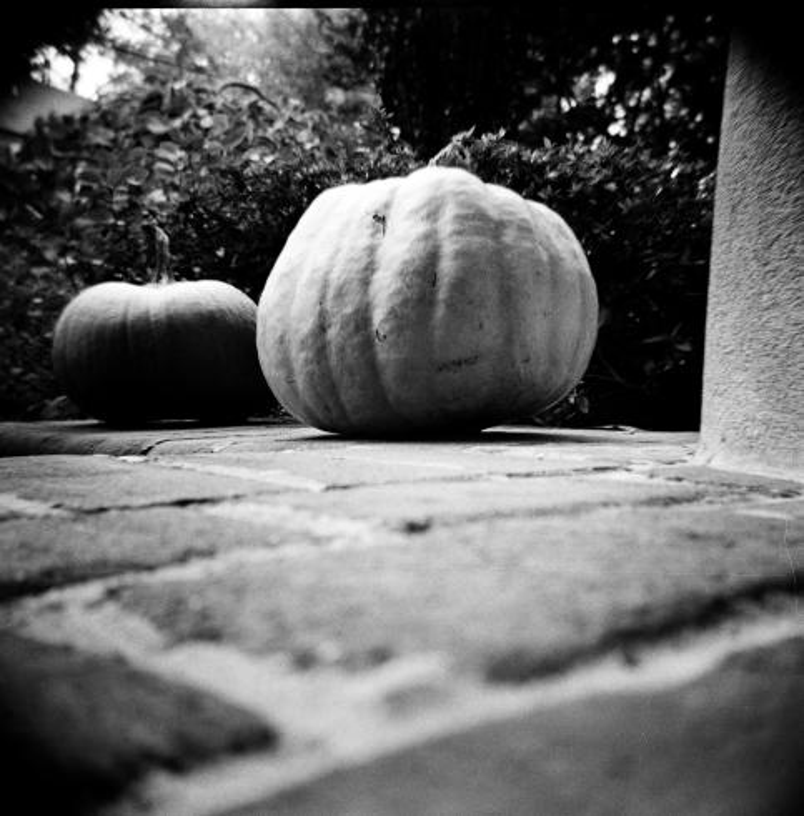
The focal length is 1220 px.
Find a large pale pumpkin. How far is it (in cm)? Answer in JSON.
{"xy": [425, 307], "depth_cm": 105.4}
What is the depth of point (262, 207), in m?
1.557
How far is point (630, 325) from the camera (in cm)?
148.9
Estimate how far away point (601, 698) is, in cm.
50.8
